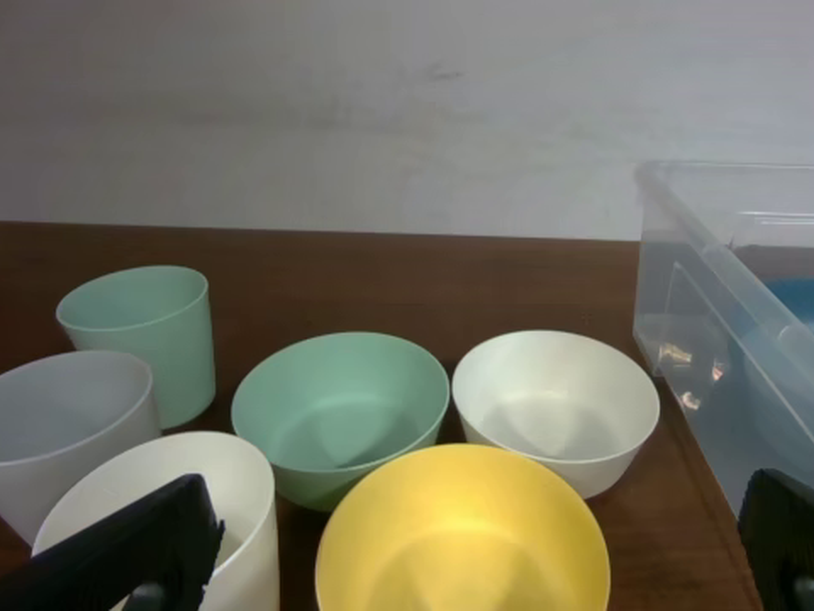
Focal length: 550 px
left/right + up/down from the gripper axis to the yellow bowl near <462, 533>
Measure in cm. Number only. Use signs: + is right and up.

(-1.1, -15.7)

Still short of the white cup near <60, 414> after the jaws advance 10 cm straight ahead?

Yep.

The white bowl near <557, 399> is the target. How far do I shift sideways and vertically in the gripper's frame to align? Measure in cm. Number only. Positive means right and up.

(5.0, -15.1)

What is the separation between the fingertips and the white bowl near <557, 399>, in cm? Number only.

28.9

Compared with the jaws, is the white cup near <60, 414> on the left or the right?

left

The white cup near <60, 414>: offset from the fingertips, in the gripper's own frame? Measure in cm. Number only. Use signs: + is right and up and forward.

(-21.4, -9.7, 15.1)

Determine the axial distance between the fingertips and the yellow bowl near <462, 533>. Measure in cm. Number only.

13.2

